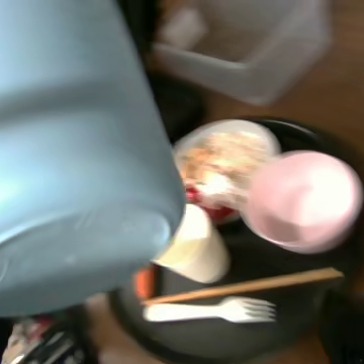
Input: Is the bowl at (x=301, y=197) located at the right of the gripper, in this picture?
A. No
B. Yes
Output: B
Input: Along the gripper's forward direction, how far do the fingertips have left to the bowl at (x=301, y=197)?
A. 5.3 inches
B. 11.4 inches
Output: B
